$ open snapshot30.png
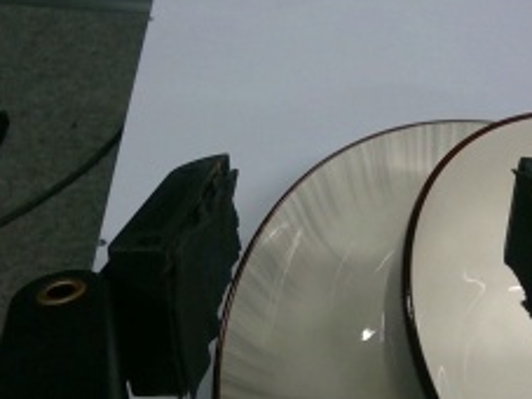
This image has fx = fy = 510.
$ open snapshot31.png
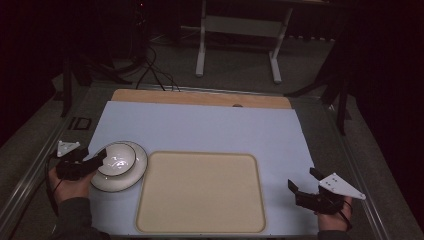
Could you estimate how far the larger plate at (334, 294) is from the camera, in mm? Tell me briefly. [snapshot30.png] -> About 165 mm from the camera.
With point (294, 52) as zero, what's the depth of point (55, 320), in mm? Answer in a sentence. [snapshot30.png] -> Depth difference is -179 mm.
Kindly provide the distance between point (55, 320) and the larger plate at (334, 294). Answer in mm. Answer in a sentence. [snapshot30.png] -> It comes to 110 mm.
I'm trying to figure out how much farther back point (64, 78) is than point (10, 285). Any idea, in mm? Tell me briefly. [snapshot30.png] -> Approximately 269 mm.
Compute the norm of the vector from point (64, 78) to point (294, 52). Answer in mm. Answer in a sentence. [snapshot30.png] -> I'd say 990 mm.
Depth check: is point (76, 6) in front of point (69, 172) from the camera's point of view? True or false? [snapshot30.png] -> false
